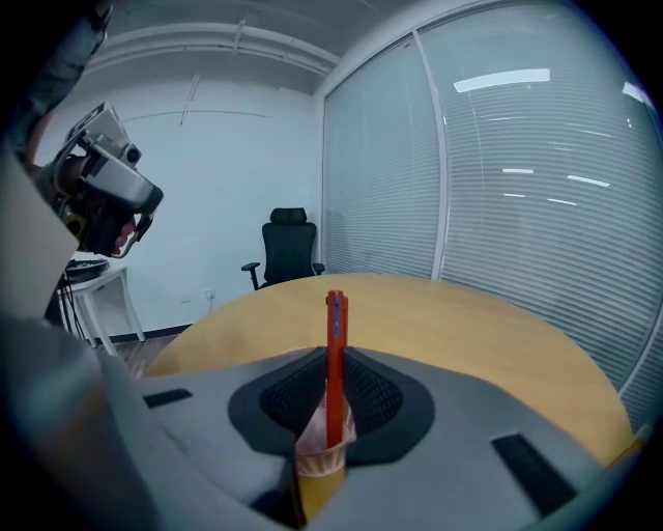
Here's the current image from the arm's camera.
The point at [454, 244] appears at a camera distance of 61.0 cm.
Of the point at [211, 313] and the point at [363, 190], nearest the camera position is the point at [211, 313].
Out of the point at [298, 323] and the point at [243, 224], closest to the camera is the point at [298, 323].
